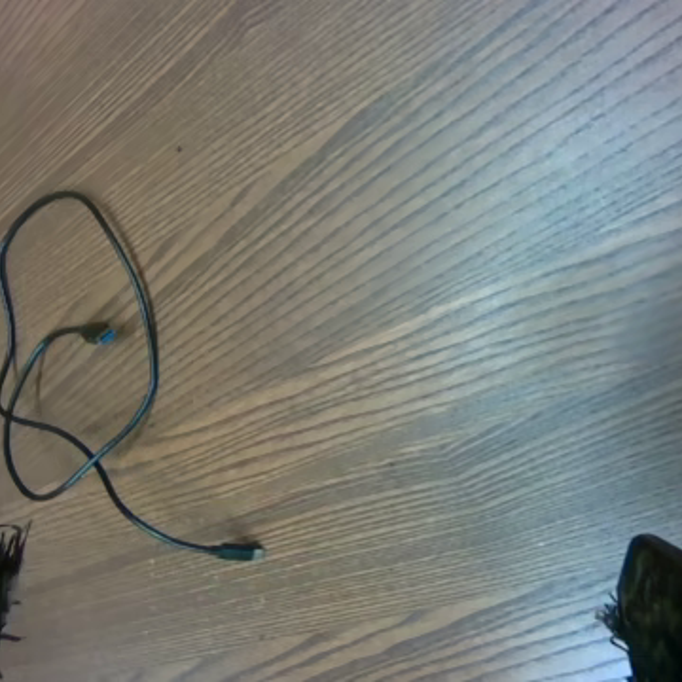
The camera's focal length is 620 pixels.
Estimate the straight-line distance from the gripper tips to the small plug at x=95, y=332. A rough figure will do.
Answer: 40 cm
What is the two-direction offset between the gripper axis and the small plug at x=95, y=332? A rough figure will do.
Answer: left: 17 cm and down: 12 cm
